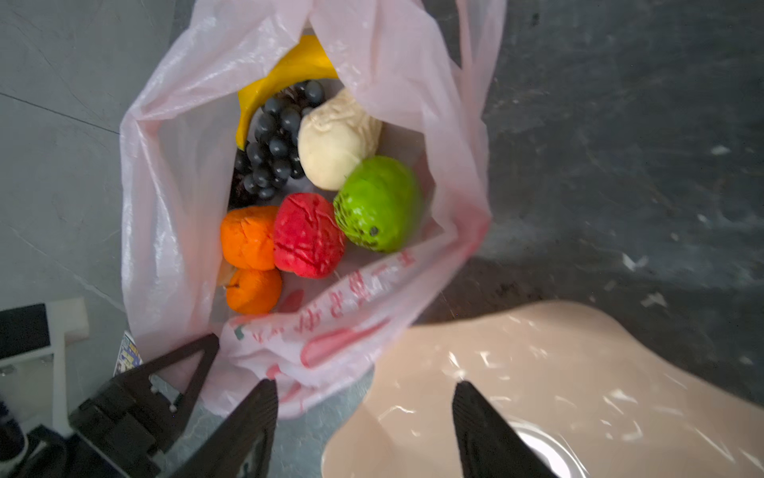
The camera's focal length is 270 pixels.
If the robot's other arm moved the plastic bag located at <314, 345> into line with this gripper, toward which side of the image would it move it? right
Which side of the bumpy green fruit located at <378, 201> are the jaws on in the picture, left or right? left
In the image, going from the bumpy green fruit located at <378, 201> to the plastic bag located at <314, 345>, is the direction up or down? down
